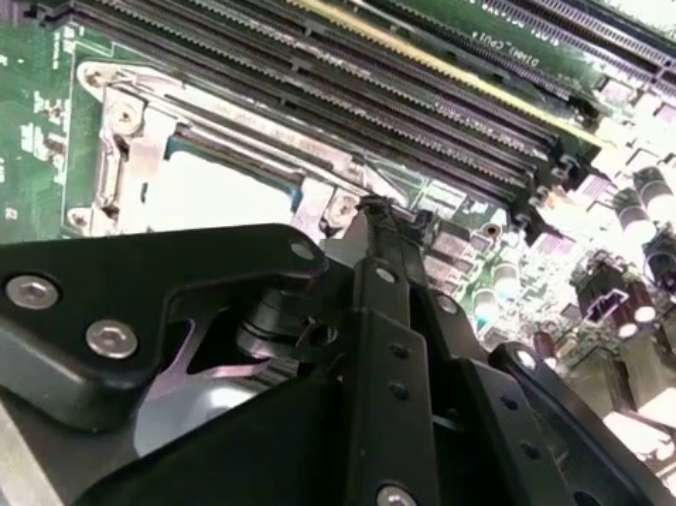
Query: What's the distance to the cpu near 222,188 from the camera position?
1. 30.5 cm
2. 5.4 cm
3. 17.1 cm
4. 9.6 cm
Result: 3
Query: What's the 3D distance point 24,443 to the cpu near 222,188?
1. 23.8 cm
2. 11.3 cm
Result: 2
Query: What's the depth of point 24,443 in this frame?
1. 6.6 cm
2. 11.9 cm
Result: 1
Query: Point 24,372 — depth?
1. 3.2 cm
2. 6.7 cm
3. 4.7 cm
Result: 2
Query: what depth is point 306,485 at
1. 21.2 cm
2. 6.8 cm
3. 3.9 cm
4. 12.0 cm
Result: 2
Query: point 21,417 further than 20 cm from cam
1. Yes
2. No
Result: 2
